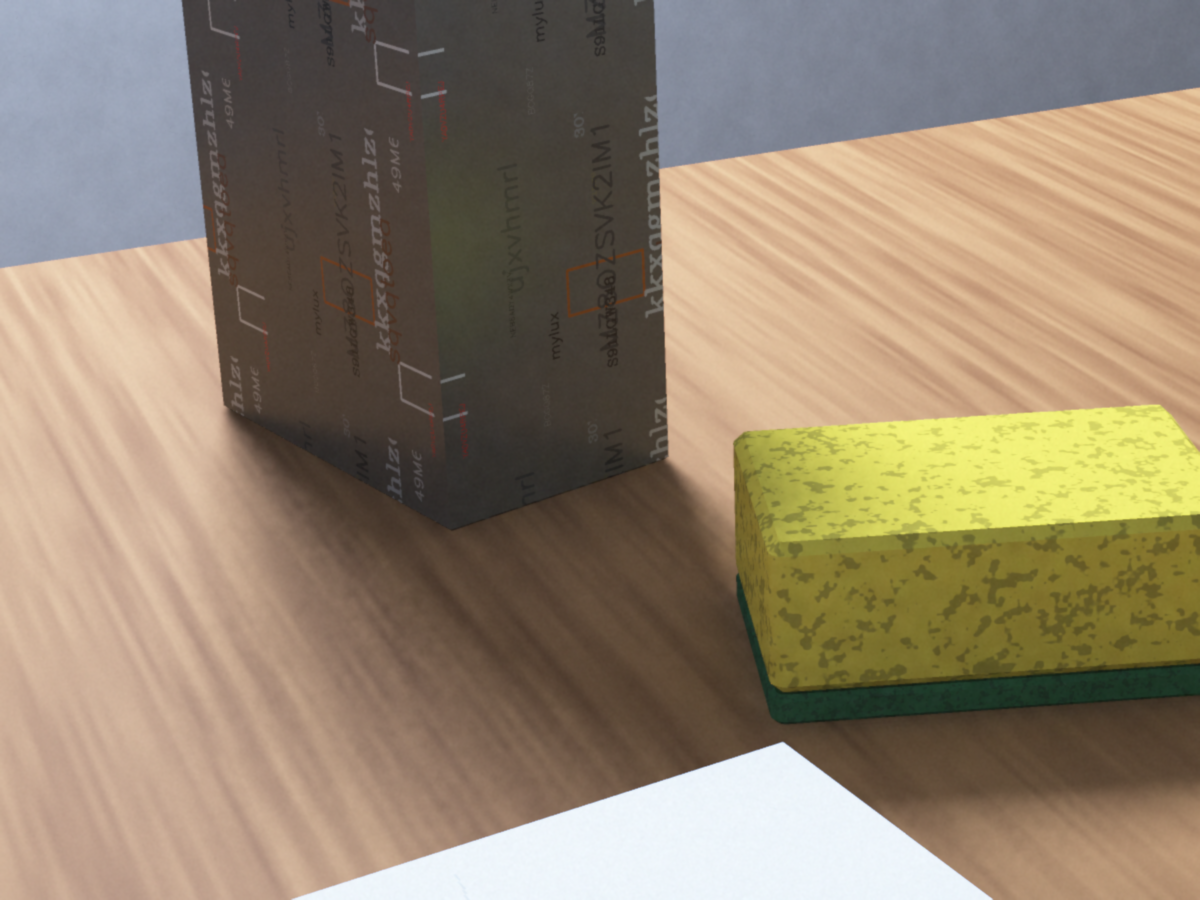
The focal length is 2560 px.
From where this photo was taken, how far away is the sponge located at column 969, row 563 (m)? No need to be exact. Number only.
0.45

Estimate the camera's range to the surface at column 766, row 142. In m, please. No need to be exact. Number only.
3.93

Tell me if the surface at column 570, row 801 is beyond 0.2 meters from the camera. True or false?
True

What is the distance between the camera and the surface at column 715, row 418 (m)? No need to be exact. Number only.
0.59

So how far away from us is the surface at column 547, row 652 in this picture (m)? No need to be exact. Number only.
0.49

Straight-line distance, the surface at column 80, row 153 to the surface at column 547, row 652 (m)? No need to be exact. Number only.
2.93

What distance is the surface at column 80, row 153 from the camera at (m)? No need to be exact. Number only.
3.31

